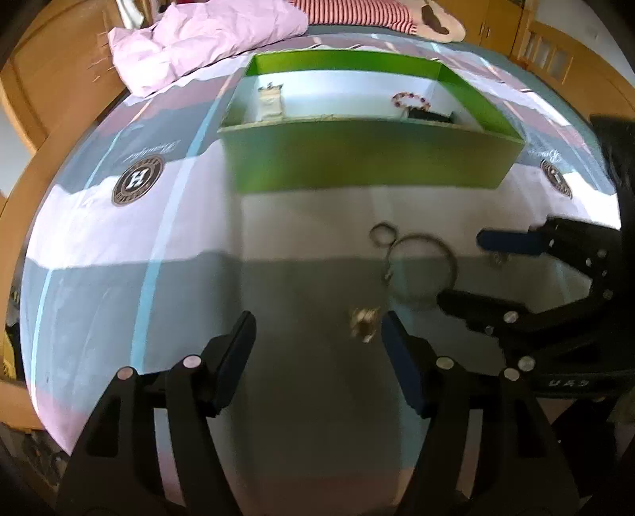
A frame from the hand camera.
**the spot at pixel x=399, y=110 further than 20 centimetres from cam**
yes

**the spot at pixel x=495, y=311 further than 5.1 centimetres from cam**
yes

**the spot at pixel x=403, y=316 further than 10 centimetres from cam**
yes

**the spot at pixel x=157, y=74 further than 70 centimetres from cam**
no

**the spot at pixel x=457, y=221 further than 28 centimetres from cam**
no

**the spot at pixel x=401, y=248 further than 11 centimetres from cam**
yes

